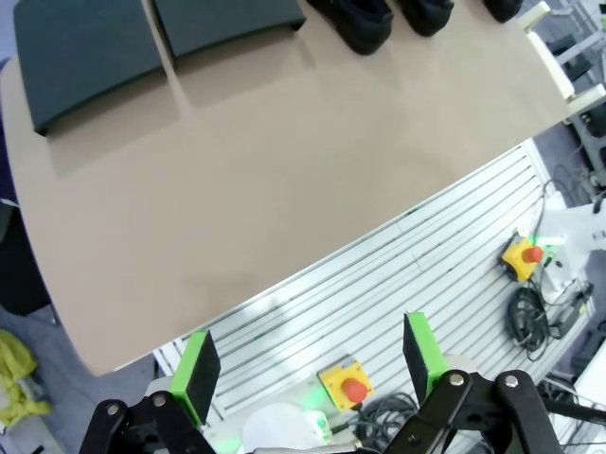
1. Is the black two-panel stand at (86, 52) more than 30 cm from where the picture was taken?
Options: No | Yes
Yes
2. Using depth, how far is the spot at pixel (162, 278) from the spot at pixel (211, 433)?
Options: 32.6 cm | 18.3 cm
32.6 cm
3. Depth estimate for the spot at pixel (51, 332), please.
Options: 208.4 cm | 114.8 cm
114.8 cm
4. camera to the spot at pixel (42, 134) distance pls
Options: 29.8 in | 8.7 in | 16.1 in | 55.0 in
16.1 in
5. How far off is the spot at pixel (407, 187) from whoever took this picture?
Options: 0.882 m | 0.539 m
0.539 m
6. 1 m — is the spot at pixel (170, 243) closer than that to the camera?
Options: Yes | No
Yes
